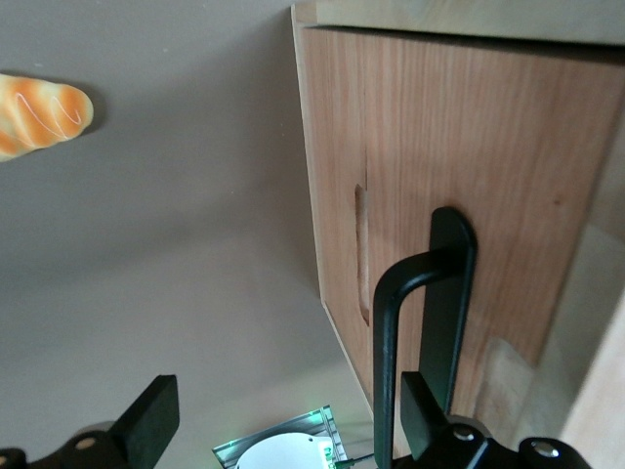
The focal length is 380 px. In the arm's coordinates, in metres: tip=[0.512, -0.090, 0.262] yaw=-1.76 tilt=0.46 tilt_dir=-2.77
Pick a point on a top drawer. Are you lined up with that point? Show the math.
Top drawer: pixel (508, 166)
Going straight down, the gripper lands at: (233, 161)
Error right in the image ≈ 0.071 m
Error up in the image ≈ 0.088 m
Image right, in the arm's axes = (cos(yaw), sin(yaw)) = (cos(-1.76), sin(-1.76)) = (-0.188, -0.982)
Image up, in the arm's axes = (-sin(yaw), cos(yaw)) = (0.982, -0.188)
Move = error right · image right + error up · image up = 0.071 · (-0.188, -0.982) + 0.088 · (0.982, -0.188) = (0.073, -0.086) m
Target = tip + move = (0.512, -0.090) + (0.073, -0.086) = (0.585, -0.176) m
Distance to move = √(0.073² + (-0.086)²) = 0.113 m
Lined up (within 0.02 m)? 0.113 ≥ 0.02, so no
